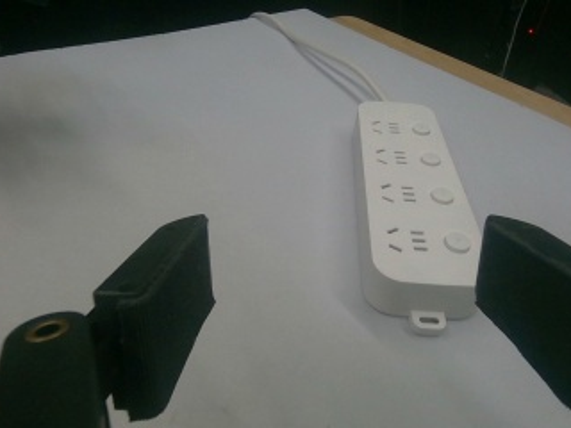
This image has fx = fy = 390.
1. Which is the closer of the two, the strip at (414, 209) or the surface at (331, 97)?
the strip at (414, 209)
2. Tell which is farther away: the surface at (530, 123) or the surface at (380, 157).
the surface at (530, 123)
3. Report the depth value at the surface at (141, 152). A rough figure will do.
33 cm
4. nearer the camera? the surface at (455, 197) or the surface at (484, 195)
the surface at (455, 197)
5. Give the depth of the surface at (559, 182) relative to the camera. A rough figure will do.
31 cm
